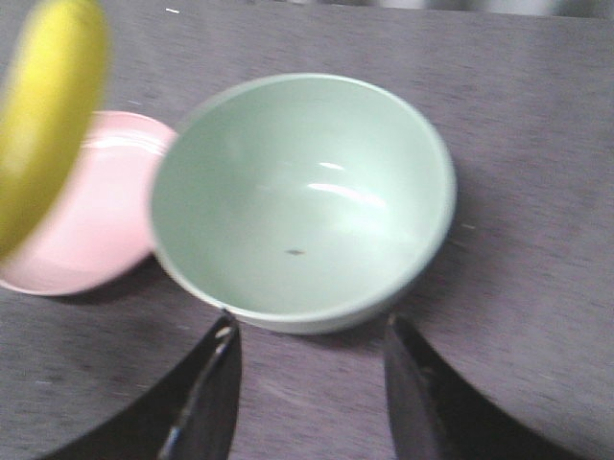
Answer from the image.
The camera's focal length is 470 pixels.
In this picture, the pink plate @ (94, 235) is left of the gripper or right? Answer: left
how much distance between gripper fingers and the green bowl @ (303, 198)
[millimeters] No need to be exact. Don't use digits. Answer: two hundred eighty-five millimetres
